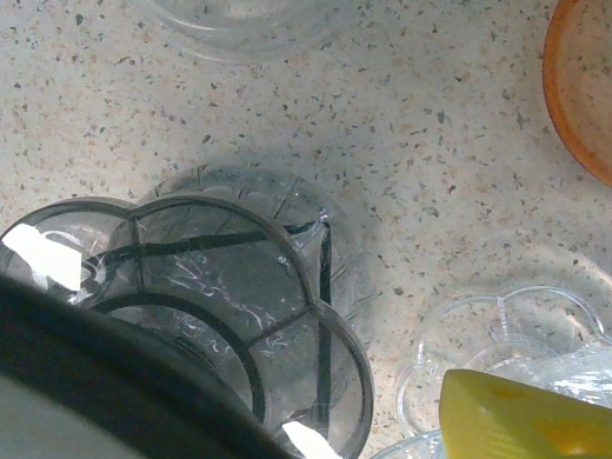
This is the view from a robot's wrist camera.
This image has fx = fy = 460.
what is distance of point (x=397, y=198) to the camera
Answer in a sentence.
The distance from the camera to point (x=397, y=198) comes out to 0.193 m.
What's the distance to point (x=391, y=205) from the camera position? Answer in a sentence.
The depth of point (x=391, y=205) is 0.193 m.
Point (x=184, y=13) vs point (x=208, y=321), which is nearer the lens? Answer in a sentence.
Depth-wise, of point (x=184, y=13) and point (x=208, y=321), the nearer is point (x=208, y=321).
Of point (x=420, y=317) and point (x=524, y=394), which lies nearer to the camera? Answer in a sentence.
Of point (x=420, y=317) and point (x=524, y=394), the camera is closer to point (x=524, y=394).
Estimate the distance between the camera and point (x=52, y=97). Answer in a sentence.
Point (x=52, y=97) appears at a camera distance of 0.195 m.
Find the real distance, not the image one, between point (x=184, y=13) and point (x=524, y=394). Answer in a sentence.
Point (x=184, y=13) and point (x=524, y=394) sit about 0.181 m from each other.
